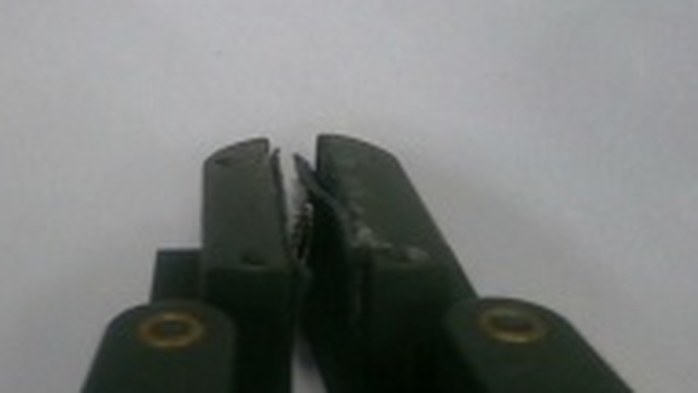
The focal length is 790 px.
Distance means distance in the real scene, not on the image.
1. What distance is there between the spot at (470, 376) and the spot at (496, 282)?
Just about 0.042 m.
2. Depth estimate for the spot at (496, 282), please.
About 0.107 m.
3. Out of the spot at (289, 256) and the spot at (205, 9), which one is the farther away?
The spot at (205, 9) is deeper.
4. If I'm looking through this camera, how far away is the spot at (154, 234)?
Approximately 0.111 m.
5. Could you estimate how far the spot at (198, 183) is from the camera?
The depth is 0.113 m.
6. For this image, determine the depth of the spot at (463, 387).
The camera is 0.068 m from the spot at (463, 387).
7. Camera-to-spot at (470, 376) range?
Approximately 0.066 m.
